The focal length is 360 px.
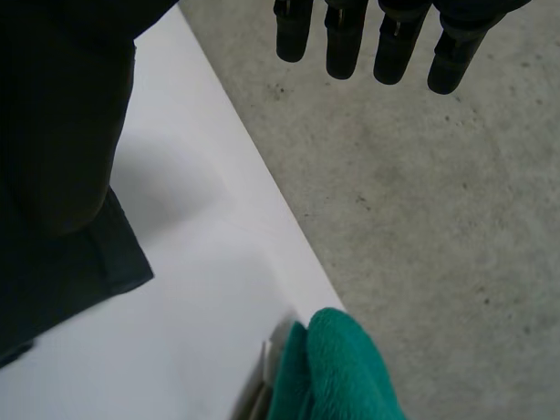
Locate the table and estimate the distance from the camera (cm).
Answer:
[199,289], 28.2 cm

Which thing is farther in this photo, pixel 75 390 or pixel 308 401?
pixel 308 401

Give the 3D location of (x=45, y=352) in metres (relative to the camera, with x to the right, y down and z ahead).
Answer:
(-0.108, 0.065, 0.163)

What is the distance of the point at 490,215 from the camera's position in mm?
517

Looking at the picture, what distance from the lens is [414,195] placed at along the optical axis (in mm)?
532

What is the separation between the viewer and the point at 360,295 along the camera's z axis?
60.2cm

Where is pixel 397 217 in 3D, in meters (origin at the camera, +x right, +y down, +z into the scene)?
(0.178, 0.011, 0.548)

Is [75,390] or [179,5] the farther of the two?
[179,5]

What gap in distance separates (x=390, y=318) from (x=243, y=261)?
35.1cm

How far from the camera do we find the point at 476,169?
1.646 ft

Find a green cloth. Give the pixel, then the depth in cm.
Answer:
(335, 370), 24.0 cm

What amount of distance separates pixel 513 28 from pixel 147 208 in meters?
0.48

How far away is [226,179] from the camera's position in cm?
41.2

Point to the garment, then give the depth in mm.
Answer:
[70,283], 185 mm

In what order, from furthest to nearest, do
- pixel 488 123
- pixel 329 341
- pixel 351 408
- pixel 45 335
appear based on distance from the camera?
pixel 488 123 > pixel 329 341 > pixel 351 408 > pixel 45 335

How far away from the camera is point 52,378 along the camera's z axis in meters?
0.16

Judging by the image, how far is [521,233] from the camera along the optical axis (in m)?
0.52

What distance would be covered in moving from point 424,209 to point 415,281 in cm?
12.2

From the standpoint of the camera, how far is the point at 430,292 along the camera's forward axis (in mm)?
573

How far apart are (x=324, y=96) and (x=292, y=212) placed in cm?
18.7
